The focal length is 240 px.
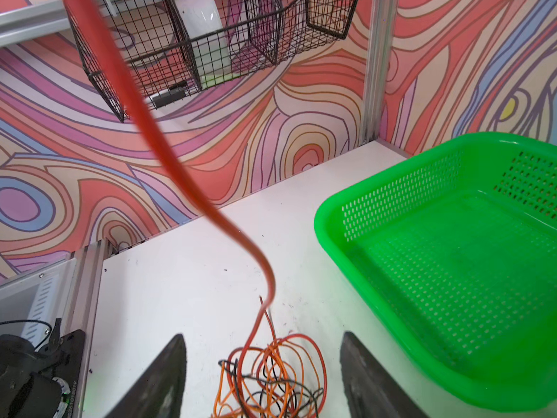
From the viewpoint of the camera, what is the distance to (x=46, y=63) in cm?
34.1

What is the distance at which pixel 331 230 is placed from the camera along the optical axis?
0.36 metres

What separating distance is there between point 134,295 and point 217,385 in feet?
0.73

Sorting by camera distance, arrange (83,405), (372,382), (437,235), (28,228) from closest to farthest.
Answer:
(372,382) < (83,405) < (437,235) < (28,228)

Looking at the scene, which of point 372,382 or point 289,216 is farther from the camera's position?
point 289,216

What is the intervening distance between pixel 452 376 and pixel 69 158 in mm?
617

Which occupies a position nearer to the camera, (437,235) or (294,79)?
(437,235)

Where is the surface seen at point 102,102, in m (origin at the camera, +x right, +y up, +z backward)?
(-0.313, 0.177, -0.401)

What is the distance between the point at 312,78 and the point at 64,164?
534 millimetres

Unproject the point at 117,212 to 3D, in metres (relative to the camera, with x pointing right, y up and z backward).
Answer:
(-0.366, -0.008, -0.516)

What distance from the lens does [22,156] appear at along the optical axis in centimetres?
38.6

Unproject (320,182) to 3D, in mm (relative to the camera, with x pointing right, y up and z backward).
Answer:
(95, 57, -564)

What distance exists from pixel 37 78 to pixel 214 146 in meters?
0.31

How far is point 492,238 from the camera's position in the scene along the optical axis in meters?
0.40

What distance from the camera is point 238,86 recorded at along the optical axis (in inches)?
19.33

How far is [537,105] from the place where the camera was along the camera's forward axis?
0.39 metres

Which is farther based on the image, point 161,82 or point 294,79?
point 294,79

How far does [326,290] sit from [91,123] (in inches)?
19.34

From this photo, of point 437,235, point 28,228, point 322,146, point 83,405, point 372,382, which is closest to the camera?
point 372,382

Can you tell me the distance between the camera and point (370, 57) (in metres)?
0.57

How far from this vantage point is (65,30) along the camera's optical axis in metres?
0.33

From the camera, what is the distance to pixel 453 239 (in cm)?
40.5

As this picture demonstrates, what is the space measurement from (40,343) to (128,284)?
14.5 cm
